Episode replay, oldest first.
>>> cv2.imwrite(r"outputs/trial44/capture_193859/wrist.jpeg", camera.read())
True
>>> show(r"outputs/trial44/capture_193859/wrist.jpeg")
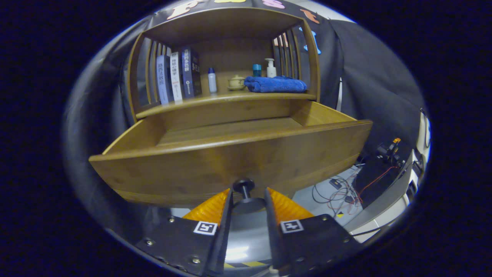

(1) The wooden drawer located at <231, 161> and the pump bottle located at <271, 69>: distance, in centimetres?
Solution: Around 55.8 cm
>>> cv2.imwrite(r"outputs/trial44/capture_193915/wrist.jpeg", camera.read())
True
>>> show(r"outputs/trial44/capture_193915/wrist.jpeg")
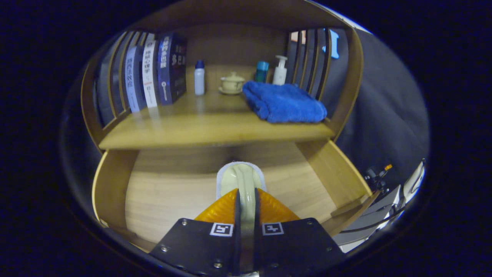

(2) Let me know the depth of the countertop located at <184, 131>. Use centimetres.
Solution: Around 19.5 cm
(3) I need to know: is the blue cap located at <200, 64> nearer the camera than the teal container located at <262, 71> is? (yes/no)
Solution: Yes
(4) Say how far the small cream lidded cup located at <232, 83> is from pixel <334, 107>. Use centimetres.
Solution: Around 29.5 cm
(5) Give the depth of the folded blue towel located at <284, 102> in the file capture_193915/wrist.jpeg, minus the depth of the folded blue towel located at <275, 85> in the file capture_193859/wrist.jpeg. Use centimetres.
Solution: -9.5 cm
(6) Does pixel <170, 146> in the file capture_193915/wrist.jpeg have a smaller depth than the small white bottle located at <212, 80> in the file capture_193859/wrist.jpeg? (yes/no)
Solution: Yes
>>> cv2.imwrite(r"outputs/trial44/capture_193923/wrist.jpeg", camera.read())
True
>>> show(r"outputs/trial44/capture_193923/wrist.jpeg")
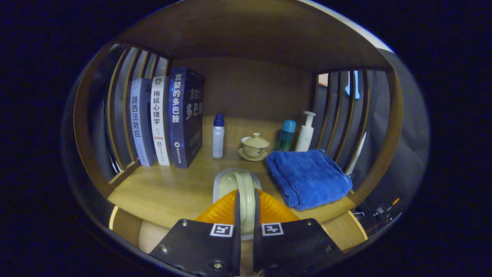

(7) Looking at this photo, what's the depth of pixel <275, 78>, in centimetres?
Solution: Around 36.7 cm
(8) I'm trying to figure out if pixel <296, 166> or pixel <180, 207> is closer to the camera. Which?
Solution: Pixel <180, 207>
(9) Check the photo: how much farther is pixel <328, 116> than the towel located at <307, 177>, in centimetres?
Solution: Around 10.7 cm
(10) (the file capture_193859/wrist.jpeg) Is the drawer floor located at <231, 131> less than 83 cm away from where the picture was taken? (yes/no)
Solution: Yes
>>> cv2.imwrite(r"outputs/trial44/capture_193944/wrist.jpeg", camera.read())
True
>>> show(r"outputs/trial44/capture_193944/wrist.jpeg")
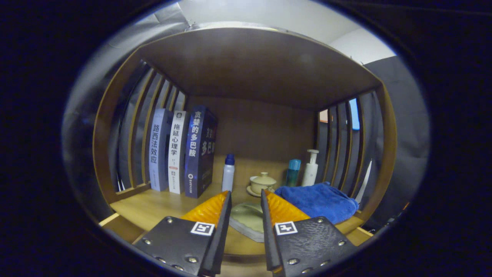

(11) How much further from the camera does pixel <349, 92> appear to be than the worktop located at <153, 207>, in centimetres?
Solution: Around 7.3 cm
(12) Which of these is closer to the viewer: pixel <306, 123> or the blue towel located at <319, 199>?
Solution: The blue towel located at <319, 199>
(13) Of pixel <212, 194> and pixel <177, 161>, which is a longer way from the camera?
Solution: Pixel <212, 194>
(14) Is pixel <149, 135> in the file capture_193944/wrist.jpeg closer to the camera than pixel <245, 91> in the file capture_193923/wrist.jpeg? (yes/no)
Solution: Yes
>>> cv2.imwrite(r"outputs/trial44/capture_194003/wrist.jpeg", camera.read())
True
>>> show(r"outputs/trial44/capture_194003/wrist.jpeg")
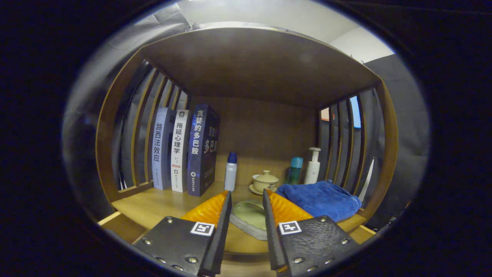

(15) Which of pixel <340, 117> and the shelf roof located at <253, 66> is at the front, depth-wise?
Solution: The shelf roof located at <253, 66>
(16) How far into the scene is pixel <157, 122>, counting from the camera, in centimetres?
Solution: Around 26.1 cm
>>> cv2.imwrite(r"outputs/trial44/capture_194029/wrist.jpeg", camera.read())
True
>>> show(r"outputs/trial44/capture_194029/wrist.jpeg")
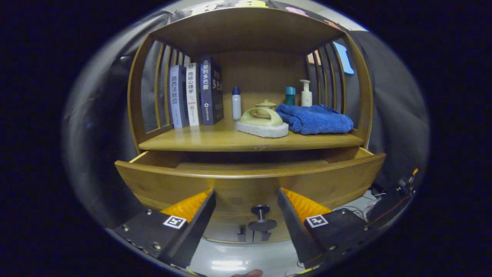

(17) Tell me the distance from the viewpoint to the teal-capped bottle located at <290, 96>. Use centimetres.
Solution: Around 42.0 cm
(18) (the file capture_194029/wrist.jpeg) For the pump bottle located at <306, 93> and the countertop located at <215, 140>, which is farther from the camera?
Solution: The pump bottle
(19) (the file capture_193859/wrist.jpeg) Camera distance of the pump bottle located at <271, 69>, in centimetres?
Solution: Around 47.9 cm
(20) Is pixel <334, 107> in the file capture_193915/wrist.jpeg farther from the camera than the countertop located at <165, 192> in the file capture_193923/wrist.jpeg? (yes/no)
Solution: Yes
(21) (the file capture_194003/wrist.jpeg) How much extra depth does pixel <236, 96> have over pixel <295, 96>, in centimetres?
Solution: Around 6.1 cm
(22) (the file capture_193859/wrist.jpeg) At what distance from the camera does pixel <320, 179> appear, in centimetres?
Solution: Around 20.6 cm
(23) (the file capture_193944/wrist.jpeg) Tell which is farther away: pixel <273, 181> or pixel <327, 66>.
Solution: Pixel <273, 181>
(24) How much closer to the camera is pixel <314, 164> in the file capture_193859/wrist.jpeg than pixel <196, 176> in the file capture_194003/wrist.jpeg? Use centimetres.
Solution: 11.2 cm
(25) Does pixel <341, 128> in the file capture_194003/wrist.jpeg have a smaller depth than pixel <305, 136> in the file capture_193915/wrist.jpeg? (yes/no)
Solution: No
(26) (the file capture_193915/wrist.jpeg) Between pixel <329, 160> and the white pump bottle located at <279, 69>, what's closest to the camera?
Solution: Pixel <329, 160>
